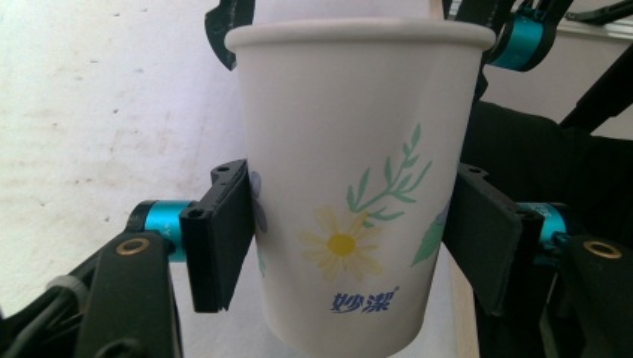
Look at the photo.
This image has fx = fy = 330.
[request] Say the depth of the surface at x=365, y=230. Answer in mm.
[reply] 70 mm
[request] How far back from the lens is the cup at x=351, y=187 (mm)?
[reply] 67 mm
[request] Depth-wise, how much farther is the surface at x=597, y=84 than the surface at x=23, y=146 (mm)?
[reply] 195 mm
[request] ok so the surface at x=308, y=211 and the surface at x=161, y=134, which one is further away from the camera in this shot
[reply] the surface at x=161, y=134
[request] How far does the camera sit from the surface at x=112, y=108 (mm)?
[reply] 199 mm
